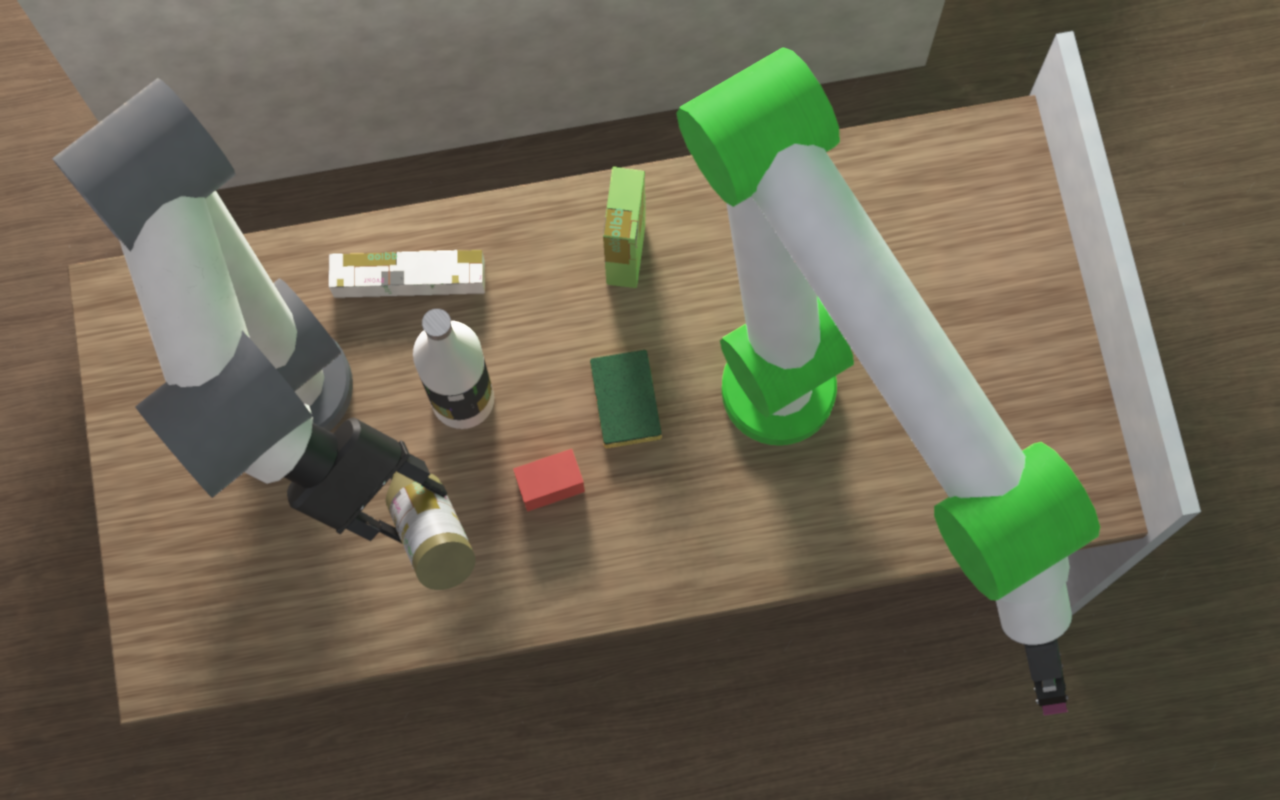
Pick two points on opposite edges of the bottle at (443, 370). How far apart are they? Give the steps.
Actual size ≈ 7.3 cm
Edge pixels: (420, 378), (483, 358)
Size in pixels = sqrt((483 - 420)^2 + (378 - 358)^2) = 66 px
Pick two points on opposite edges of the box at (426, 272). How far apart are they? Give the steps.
Actual size ≈ 18.6 cm
Edge pixels: (329, 276), (484, 271)
Size in pixels = sqrt((484 - 329)^2 + (276 - 271)^2) = 155 px
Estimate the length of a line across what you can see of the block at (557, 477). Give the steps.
Actual size ≈ 7.2 cm
Edge pixels: (520, 490), (578, 470)
Size in pixels = sqrt((578 - 520)^2 + (490 - 470)^2) = 61 px
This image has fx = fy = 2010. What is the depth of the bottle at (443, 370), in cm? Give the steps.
Distance = focal length * actual size / size in pixels = 2010 * 7.3 / 66 = 222.3 cm
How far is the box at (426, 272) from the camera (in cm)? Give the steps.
Distance = focal length * actual size / size in pixels = 2010 * 18.6 / 155 = 241.2 cm
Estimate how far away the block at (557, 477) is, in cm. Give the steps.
Distance = focal length * actual size / size in pixels = 2010 * 7.2 / 61 = 237.2 cm
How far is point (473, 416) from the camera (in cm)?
236.2
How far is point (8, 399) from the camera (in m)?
3.079
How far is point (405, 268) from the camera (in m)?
2.412
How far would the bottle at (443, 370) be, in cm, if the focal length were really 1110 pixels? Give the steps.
Distance = focal length * actual size / size in pixels = 1110 * 7.3 / 66 = 122.8 cm
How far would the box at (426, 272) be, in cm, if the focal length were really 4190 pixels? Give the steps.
Distance = focal length * actual size / size in pixels = 4190 * 18.6 / 155 = 502.8 cm
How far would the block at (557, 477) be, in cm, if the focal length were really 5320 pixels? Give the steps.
Distance = focal length * actual size / size in pixels = 5320 * 7.2 / 61 = 627.9 cm
